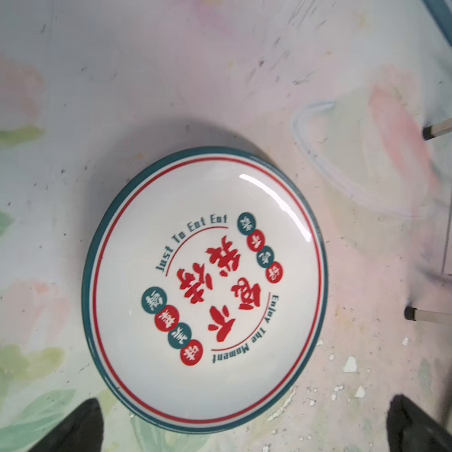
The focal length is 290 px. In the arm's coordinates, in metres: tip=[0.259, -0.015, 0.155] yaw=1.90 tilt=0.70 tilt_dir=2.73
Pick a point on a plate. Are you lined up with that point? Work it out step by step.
Plate: at (203, 288)
Where the gripper would land if lowered straight down: (153, 315)
Offset right in the image ≈ 0.039 m
Offset up in the image ≈ 0.015 m
Image right, in the arm's axes = (cos(yaw), sin(yaw)) = (cos(1.90), sin(1.90)) = (-0.323, 0.946)
Image up, in the arm's axes = (-sin(yaw), cos(yaw)) = (-0.946, -0.323)
Move = offset right * image right + offset up * image up = 0.039 * (-0.323, 0.946) + 0.015 * (-0.946, -0.323) = (-0.027, 0.032) m
Goal = tip + move = (0.259, -0.015) + (-0.027, 0.032) = (0.232, 0.017) m
Length of the move = sqrt((-0.027)^2 + 0.032^2) = 0.042 m
Lined up (within 0.02 m)? 0.042 >= 0.02, so no
